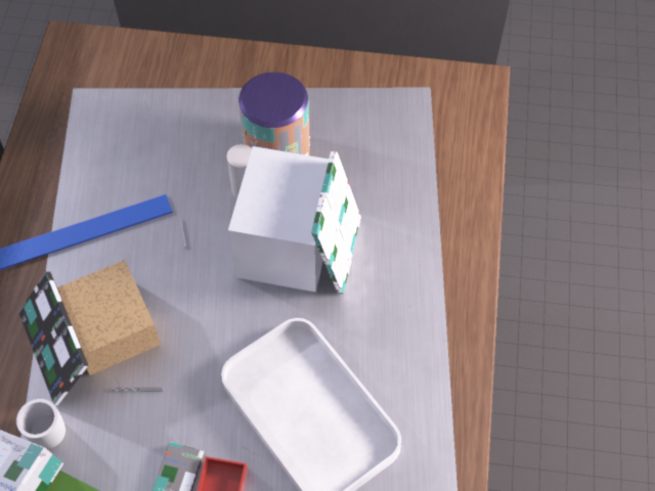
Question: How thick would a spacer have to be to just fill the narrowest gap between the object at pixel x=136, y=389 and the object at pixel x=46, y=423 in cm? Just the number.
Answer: 5.5

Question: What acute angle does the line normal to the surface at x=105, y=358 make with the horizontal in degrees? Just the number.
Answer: 0

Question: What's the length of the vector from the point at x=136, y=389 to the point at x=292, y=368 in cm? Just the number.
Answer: 15.8

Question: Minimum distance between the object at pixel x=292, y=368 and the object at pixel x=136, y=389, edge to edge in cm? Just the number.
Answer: 6.1

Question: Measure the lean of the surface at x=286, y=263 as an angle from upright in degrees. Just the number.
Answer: 0

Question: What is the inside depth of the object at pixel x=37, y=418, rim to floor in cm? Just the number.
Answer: 3.6

